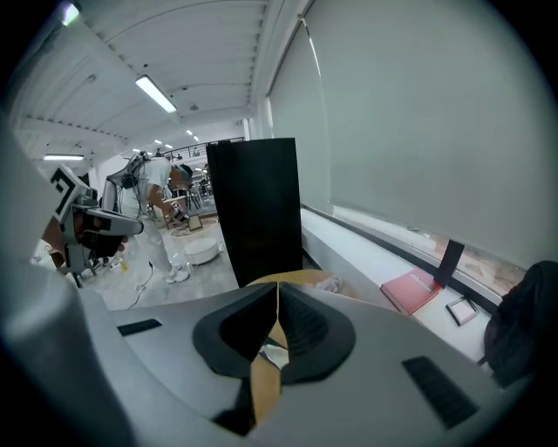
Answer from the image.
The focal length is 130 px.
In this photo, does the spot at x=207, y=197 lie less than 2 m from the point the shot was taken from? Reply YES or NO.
NO
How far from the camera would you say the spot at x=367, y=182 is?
0.659 m
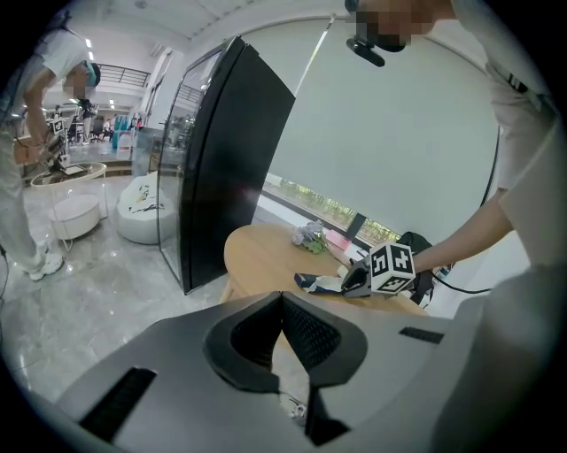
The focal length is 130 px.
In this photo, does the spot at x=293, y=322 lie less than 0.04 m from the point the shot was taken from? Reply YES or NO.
NO
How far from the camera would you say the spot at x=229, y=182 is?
0.474 m
